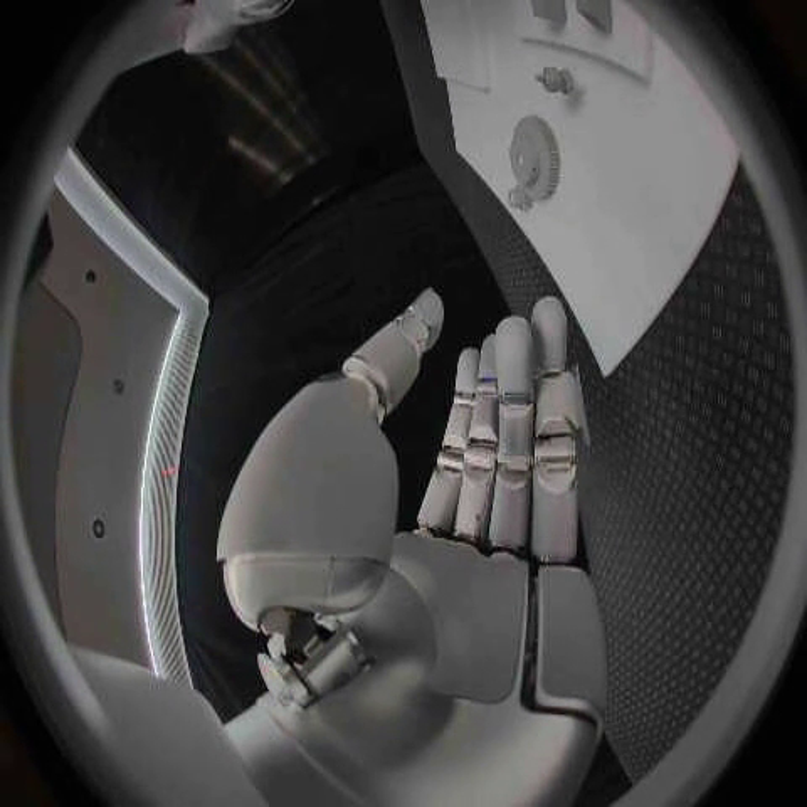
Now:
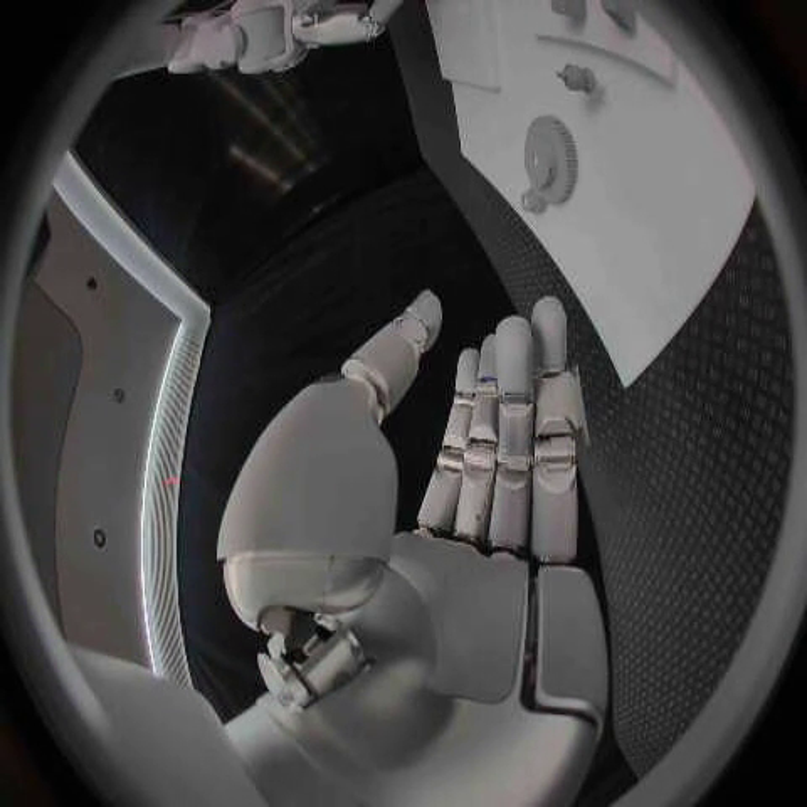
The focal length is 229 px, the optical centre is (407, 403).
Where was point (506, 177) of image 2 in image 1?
[497, 175]
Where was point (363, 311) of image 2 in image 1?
[361, 304]
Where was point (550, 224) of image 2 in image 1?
[536, 221]
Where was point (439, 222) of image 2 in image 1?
[438, 217]
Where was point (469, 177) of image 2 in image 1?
[463, 174]
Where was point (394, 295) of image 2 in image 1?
[391, 288]
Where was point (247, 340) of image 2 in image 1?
[246, 332]
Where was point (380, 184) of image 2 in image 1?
[380, 177]
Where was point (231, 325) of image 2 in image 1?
[229, 317]
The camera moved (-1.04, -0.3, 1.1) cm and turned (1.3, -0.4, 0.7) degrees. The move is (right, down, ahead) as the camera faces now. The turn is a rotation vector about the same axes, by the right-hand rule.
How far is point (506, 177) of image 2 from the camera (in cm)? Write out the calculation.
In image 1: (497, 175)
Lens distortion: too large to triangulate
Estimated depth ~ 21.1 cm
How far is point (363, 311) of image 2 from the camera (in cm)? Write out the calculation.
In image 1: (361, 304)
Lens distortion: too large to triangulate
Estimated depth ~ 113.4 cm
